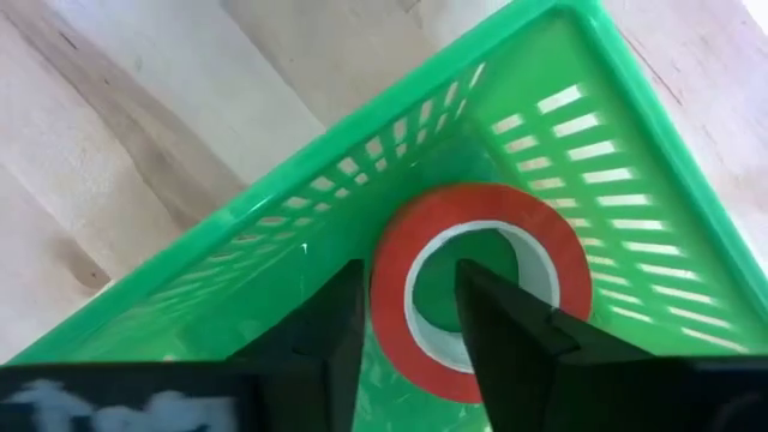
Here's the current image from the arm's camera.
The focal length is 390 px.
How far are the gripper fingertips from the green basket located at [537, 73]?
60 mm
How far are the gripper fingertips from the red tape roll?
23 mm
